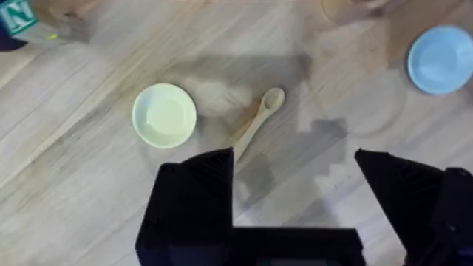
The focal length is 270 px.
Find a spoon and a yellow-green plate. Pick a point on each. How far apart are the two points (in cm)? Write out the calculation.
Spoon: at (273, 97), depth ~ 33.5 cm
Yellow-green plate: at (165, 113), depth ~ 33.9 cm
Offset in the image plane ~ 13.8 cm
Depth offset = 33.9 - 33.5 = 0.4 cm
Total distance = sqrt(offset in the image plane**2 + depth offset**2) = sqrt(13.8**2 + 0.4**2) = 13.8 cm
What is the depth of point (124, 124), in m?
0.346
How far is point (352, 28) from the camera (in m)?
0.326
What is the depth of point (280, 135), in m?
0.345
